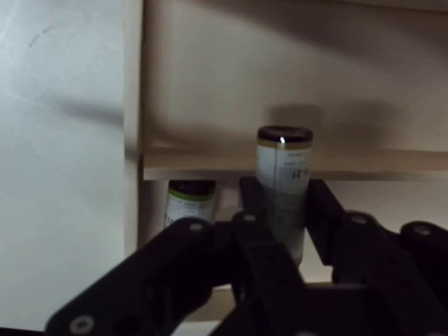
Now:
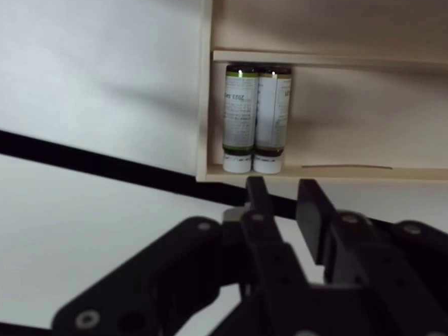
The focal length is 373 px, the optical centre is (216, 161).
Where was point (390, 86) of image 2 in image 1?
hidden
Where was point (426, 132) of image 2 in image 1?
hidden
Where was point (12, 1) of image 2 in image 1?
out of view
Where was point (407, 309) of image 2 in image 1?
on the gripper
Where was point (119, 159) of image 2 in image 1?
out of view
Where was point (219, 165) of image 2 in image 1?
hidden
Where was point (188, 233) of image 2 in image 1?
on the gripper
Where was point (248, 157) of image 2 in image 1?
hidden
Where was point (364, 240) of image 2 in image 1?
on the gripper
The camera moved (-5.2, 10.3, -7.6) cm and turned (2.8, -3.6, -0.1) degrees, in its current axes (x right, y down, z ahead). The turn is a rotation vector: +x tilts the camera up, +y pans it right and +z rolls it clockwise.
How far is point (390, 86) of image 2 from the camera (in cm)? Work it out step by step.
Match in image 1: hidden, so can't triangulate
Estimated depth ≈ 29.4 cm
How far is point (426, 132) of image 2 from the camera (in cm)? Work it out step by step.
Match in image 1: hidden, so can't triangulate
Estimated depth ≈ 31.0 cm
